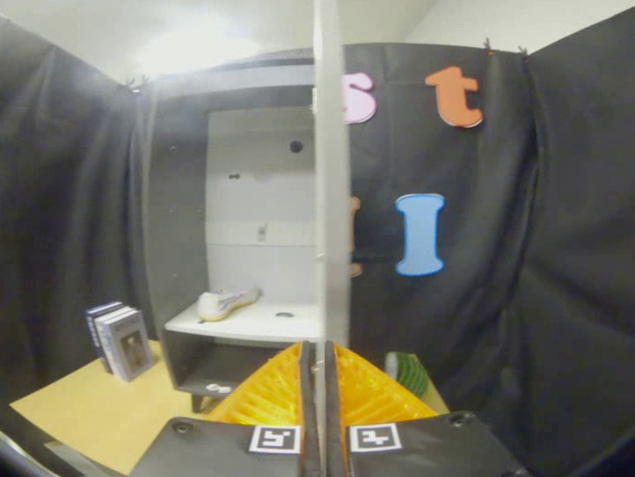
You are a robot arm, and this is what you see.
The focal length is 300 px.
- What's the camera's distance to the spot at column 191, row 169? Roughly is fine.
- 705 mm
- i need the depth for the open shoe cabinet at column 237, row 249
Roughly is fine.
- 825 mm
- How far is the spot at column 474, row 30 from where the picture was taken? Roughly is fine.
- 919 mm
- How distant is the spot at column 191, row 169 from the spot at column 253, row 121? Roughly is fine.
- 240 mm
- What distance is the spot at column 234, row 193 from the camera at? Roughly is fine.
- 806 mm
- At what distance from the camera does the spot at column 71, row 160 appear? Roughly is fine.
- 778 mm
